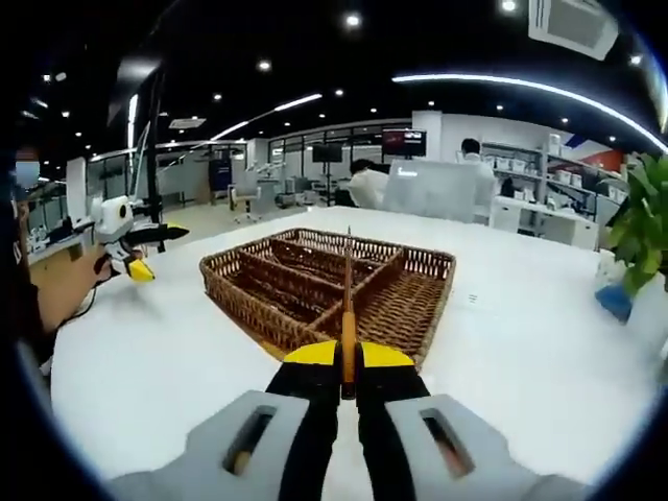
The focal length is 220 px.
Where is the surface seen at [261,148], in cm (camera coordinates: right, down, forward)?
(-238.5, -268.2, 554.5)

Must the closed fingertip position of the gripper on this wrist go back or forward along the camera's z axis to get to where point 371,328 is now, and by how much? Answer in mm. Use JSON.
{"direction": "forward", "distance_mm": 115}

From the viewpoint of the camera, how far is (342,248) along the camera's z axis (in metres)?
0.44

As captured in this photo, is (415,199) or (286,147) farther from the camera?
(286,147)

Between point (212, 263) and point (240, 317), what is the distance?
136 mm

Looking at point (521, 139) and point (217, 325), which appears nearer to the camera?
point (217, 325)

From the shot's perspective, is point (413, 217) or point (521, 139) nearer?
point (413, 217)

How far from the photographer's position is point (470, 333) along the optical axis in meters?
0.23

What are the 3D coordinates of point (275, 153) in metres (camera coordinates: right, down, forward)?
(-2.009, -2.544, 5.713)

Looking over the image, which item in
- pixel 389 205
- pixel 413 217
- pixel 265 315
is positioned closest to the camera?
pixel 265 315

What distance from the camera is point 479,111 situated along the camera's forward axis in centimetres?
361.4

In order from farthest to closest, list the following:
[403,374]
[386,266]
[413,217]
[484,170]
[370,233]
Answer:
1. [484,170]
2. [413,217]
3. [370,233]
4. [386,266]
5. [403,374]

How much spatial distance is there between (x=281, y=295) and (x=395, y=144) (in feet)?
9.80

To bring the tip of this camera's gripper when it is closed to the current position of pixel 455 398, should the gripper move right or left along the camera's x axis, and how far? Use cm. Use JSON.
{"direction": "right", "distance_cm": 8.8}

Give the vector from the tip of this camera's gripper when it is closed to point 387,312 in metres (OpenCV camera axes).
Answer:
(0.043, 0.033, 0.143)

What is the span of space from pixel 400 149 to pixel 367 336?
2996mm

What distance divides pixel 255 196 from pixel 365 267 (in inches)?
169.06

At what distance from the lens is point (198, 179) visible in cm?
463.8

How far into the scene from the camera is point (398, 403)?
5.8cm

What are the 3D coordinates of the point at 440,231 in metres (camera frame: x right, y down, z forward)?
(0.318, -0.040, 0.691)

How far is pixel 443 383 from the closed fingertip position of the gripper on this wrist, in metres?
0.12

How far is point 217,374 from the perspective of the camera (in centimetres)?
17.1

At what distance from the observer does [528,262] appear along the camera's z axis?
0.43 meters

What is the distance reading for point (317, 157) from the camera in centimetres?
409.1

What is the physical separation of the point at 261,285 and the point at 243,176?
14.588 ft

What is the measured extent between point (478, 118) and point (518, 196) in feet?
6.44

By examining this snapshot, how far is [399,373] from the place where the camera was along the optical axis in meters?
0.08
